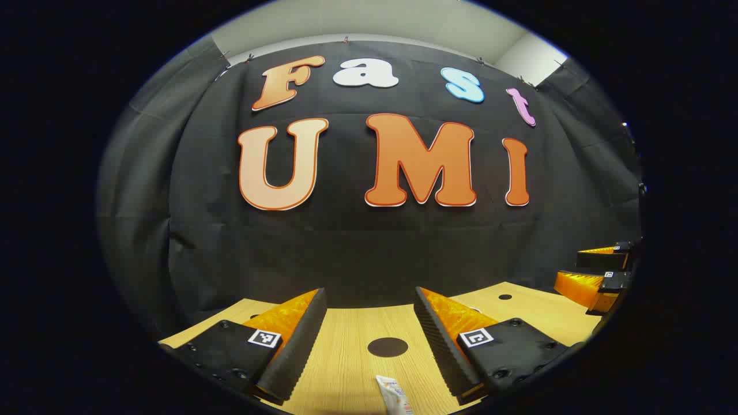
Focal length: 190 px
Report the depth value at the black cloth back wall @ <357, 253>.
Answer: 52cm
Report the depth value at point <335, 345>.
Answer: 31cm
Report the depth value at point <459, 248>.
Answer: 54cm
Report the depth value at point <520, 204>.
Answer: 54cm
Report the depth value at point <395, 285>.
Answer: 53cm
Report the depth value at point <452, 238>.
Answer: 54cm
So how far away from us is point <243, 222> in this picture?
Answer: 51cm
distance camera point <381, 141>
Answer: 51cm
